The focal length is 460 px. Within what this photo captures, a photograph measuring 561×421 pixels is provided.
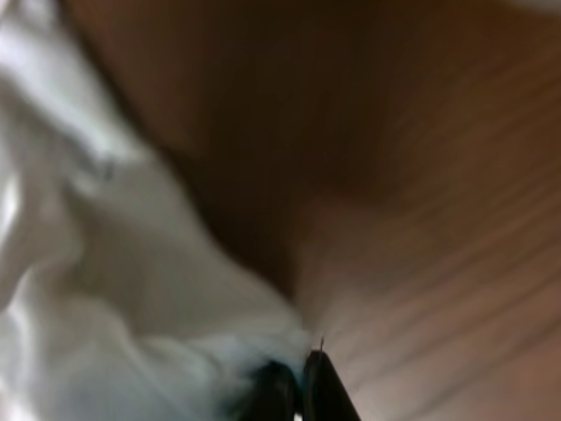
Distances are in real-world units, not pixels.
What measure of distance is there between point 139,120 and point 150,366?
0.072 m

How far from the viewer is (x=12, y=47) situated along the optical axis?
13.2 cm

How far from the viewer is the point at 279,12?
13.0cm

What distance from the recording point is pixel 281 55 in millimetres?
131

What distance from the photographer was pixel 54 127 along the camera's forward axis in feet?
0.439

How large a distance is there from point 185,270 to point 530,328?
4.15 inches

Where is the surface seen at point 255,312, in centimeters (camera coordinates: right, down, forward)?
(-0.7, 3.0, 13.5)

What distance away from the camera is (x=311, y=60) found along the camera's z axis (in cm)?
13.1

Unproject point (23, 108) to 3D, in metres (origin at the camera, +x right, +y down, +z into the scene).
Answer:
(-0.073, -0.029, 0.133)

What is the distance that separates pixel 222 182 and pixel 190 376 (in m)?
0.057

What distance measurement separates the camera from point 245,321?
0.439 ft

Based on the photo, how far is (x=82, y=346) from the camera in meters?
0.135

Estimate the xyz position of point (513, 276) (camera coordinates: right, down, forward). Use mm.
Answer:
(70, 20, 134)

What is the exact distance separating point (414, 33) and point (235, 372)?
11.0 centimetres

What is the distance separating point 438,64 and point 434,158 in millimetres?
27

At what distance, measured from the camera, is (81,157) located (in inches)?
5.30

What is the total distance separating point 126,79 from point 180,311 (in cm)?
6.8

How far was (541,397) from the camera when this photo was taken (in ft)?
0.450
